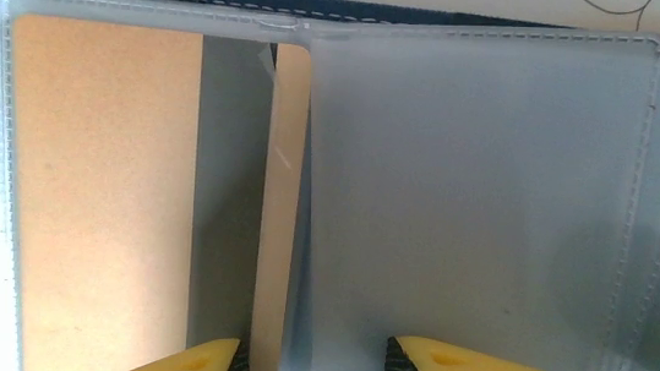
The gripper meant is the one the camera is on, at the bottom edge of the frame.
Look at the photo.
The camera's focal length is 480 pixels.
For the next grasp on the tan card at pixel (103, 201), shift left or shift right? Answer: Left.
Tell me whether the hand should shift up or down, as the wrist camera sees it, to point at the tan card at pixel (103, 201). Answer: Up.
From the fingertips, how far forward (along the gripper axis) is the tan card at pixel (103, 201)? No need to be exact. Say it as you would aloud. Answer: One centimetre.
